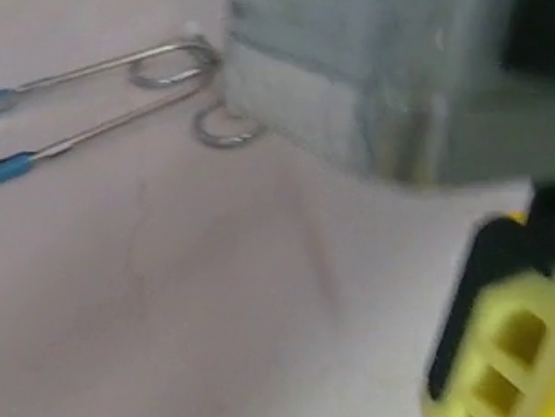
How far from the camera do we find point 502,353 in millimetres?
130

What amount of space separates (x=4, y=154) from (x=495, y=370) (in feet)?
1.072

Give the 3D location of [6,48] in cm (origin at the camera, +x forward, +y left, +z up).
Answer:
(46.2, 17.7, 10.5)

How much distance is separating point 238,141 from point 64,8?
18.3cm

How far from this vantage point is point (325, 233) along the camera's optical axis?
0.357m

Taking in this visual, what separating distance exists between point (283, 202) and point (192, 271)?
62 millimetres

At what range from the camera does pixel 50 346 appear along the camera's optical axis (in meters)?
0.310

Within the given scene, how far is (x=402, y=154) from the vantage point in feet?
0.238

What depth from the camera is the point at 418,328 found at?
0.321 meters

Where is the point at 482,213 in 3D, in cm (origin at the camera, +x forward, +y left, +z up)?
(36.7, -9.7, -0.3)

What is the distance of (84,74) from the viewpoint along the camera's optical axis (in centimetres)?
43.7

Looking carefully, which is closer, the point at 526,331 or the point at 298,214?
the point at 526,331

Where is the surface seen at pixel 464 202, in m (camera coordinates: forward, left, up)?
(0.372, -0.090, 0.002)

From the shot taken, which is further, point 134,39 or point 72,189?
point 134,39

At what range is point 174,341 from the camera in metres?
0.314

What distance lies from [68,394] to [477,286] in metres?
0.212

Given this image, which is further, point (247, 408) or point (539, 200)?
point (247, 408)

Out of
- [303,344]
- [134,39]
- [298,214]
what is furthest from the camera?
[134,39]

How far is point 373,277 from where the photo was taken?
13.37 inches

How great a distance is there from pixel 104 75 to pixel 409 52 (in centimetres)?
39.4

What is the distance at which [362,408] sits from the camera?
294mm

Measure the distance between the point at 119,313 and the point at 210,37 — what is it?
0.211 m

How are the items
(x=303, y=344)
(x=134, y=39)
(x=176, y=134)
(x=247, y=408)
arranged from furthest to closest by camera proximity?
(x=134, y=39) → (x=176, y=134) → (x=303, y=344) → (x=247, y=408)
